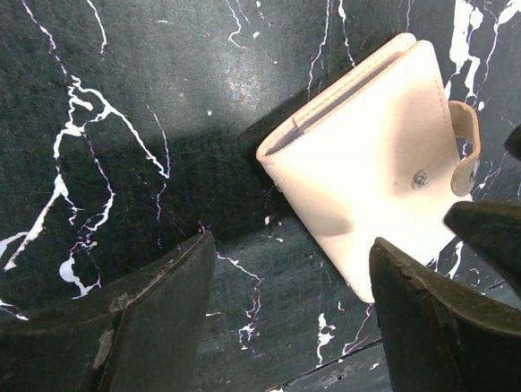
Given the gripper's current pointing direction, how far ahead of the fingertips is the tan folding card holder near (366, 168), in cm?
2.1

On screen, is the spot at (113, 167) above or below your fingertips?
Above

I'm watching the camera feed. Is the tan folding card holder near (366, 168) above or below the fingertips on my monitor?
Above

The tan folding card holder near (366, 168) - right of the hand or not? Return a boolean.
True

